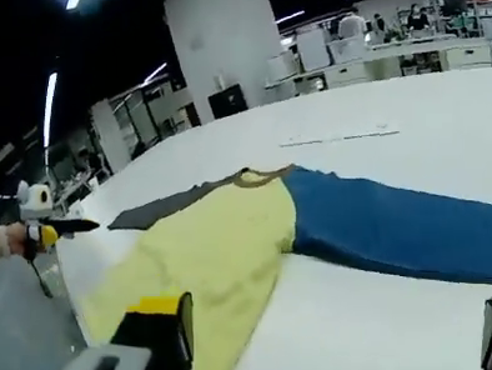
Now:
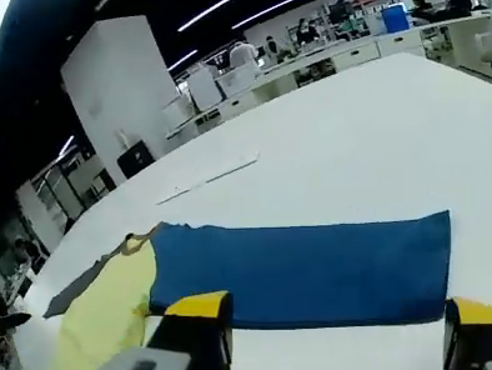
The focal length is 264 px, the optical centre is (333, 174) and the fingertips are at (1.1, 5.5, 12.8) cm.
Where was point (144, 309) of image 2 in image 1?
[282, 245]
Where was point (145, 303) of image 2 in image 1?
[288, 239]
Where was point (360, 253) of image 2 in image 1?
out of view
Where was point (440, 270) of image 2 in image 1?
out of view
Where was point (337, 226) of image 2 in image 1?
out of view
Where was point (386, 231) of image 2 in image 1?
out of view
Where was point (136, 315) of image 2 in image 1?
[273, 249]
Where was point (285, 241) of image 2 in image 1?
[450, 210]
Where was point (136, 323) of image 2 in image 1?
[272, 257]
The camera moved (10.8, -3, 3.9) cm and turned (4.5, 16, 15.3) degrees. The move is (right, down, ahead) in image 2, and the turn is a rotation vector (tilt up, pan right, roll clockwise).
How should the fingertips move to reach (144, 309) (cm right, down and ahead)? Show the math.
Match in image 1: (282, 245)
Lens distortion: too large to triangulate
Estimated depth ≈ 20.9 cm
Right of the camera ≈ -21.1 cm
Down from the camera ≈ 15.0 cm
From the fingertips = (right, down, depth) - fingertips = (-21.1, 15.0, 20.9) - (1.1, 5.5, 12.8) = (-22.2, 9.5, 8.1) cm
Is that point where the fingertips would close? no
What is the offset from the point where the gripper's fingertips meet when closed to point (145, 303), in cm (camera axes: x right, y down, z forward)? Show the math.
Match in image 1: (288, 239)
Lens distortion: too large to triangulate
Estimated depth ≈ 21.3 cm
Right of the camera ≈ -21.0 cm
Down from the camera ≈ 14.3 cm
From the fingertips = (right, down, depth) - fingertips = (-21.0, 14.3, 21.3) - (1.1, 5.5, 12.8) = (-22.1, 8.8, 8.5) cm
Is that point where the fingertips would close? no
